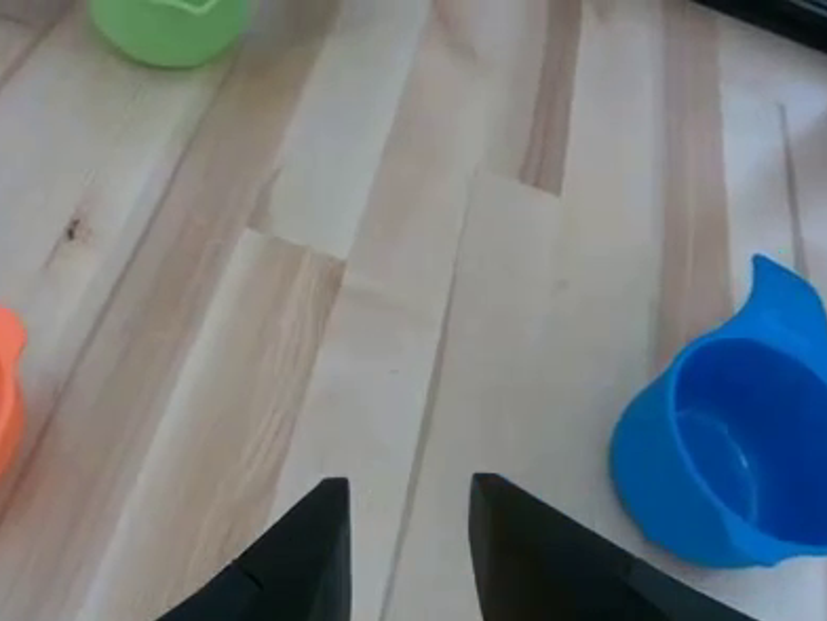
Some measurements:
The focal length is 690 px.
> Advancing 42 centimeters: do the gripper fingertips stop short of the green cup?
Nope.
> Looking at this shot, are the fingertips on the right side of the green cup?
Yep.
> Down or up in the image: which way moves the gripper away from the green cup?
down
